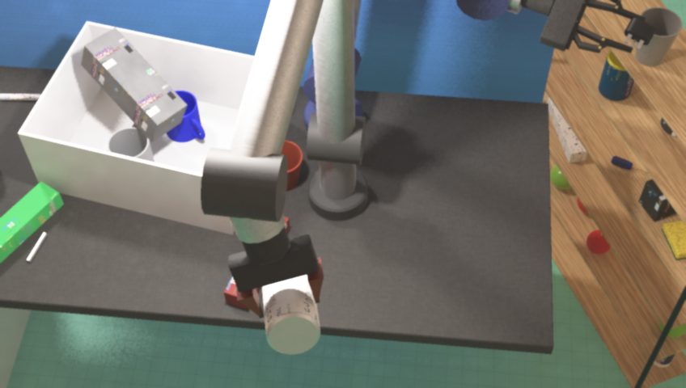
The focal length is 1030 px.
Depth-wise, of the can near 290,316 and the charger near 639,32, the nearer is the can.
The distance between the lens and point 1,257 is 1.9 m.
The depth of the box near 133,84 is 1.9 m.
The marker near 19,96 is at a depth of 2.1 m.
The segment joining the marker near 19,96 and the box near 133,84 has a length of 0.4 m.
